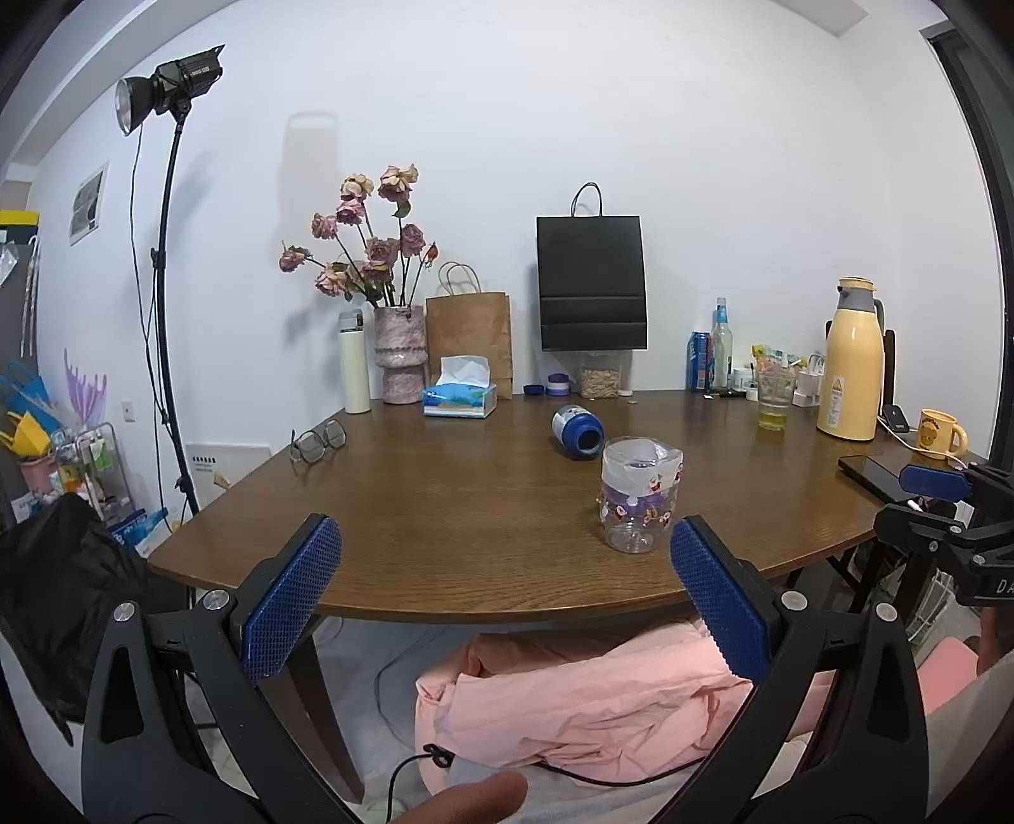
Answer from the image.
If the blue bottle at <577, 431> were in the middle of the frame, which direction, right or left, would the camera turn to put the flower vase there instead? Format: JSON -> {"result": "left"}
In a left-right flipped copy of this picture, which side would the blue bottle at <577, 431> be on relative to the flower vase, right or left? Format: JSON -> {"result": "left"}
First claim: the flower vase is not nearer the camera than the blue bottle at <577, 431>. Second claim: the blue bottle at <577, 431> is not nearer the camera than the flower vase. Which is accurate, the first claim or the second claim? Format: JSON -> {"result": "the first claim"}
